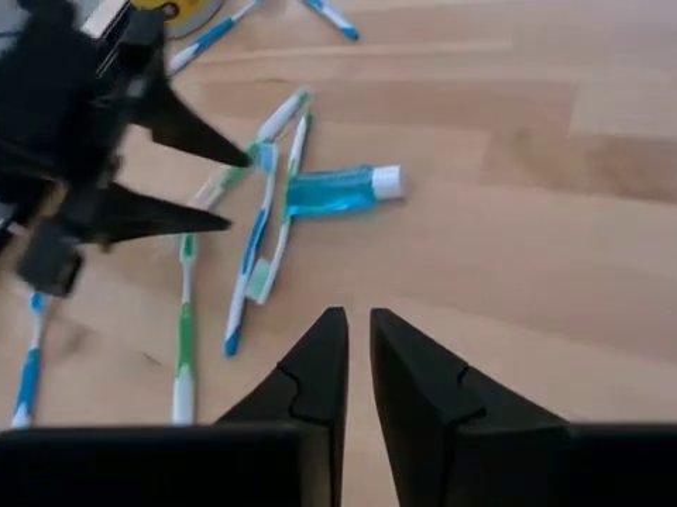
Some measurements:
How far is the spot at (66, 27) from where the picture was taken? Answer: 8.4 inches.
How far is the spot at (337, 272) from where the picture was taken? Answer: 12.8 inches.
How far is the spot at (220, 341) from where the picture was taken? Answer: 13.2 inches.
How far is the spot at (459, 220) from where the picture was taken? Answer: 12.2 inches.
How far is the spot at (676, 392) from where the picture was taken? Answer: 8.9 inches.
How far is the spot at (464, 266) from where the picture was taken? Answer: 11.6 inches.
